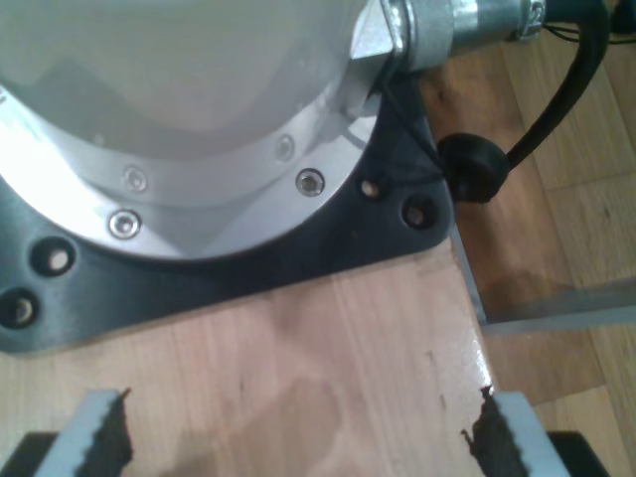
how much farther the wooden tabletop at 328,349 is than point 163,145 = 6.3 cm
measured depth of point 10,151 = 17.5 cm
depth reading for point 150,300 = 18.7 cm
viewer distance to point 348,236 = 20.1 cm
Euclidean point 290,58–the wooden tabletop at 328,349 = 10.5 cm
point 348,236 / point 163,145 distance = 8.2 cm
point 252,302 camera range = 19.5 cm
